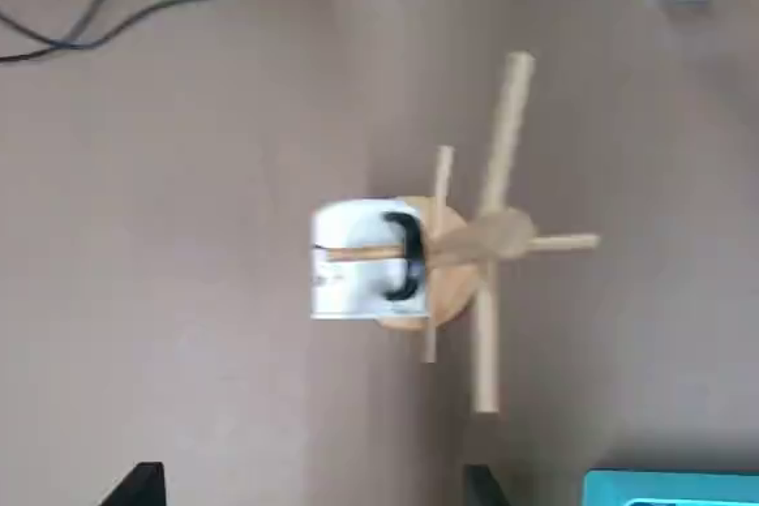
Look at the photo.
In a straight line, how far is the white mug seen at x=350, y=292 from the fingertips? Measure in cm.
Answer:
approx. 20 cm
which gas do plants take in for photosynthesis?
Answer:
carbon dioxide
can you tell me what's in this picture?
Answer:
it's a view from above of a wooden stand with pegs and a white mug with a black handle on it, with a dark cable and part of a teal object near the edges.
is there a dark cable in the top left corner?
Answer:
yes, there is
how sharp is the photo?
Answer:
fairly blurry and soft
